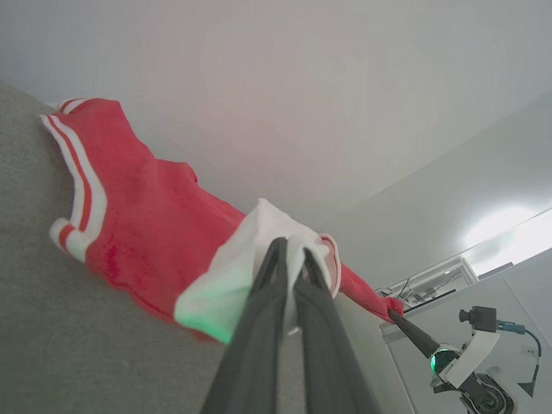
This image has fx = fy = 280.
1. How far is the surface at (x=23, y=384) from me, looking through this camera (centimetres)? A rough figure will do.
roughly 13 centimeters
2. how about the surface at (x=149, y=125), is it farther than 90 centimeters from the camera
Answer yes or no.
no
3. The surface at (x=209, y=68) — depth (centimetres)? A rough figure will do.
roughly 35 centimeters
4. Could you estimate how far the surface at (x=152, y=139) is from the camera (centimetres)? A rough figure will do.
roughly 41 centimeters
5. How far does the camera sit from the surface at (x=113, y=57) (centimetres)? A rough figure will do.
roughly 32 centimeters
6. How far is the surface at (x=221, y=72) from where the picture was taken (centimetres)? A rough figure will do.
roughly 36 centimeters
